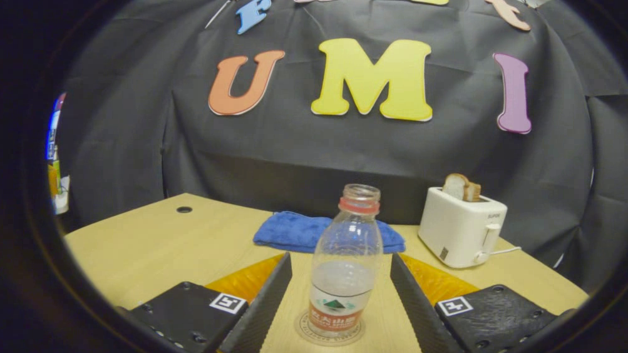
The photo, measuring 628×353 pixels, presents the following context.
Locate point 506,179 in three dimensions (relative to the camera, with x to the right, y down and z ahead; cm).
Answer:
(59.8, 2.2, 40.9)

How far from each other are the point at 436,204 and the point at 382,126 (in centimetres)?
28.8

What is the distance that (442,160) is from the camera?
1.576ft

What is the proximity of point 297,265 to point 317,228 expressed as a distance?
0.143 metres

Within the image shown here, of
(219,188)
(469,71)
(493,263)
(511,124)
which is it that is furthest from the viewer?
(219,188)

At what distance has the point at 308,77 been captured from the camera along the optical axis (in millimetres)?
589

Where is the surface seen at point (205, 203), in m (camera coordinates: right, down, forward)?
(-0.419, 0.119, 0.676)

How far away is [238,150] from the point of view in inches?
26.54

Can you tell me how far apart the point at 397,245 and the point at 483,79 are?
23.92 inches

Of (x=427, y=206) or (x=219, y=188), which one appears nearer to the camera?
(x=427, y=206)

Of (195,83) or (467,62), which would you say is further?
(195,83)

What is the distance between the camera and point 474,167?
450 mm

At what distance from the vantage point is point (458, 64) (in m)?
0.398

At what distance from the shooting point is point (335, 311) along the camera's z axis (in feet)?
0.459

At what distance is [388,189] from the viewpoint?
55.2cm

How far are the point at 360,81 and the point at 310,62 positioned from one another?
7.82 inches

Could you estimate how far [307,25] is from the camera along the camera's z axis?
56.7 cm

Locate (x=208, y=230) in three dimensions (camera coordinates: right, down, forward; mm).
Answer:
(-292, 166, 474)

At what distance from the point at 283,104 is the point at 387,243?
1.847 ft

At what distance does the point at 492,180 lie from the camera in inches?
17.12

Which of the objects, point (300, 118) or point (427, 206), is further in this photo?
point (300, 118)

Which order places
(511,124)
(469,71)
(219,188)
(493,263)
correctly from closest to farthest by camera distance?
1. (493,263)
2. (511,124)
3. (469,71)
4. (219,188)

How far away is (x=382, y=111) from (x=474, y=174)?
0.360 m
